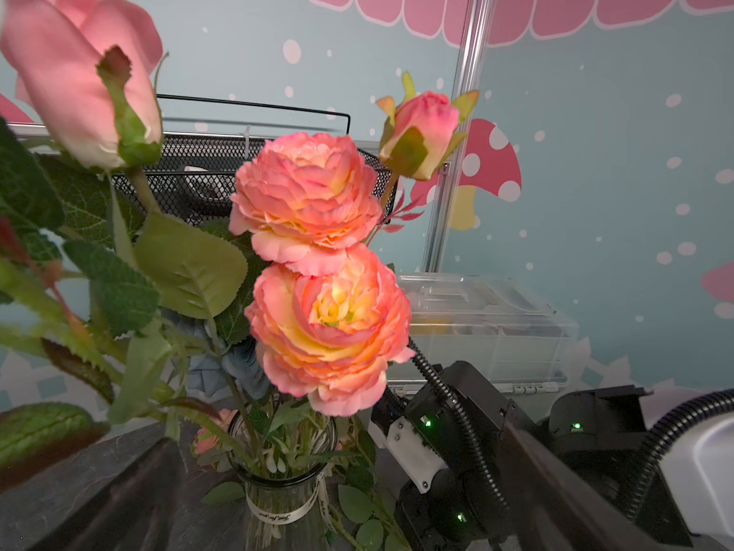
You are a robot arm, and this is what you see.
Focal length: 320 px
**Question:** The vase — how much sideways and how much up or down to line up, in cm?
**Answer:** left: 4.8 centimeters / down: 23.9 centimeters

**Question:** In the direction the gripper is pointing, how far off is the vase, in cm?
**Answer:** 9.2 centimeters

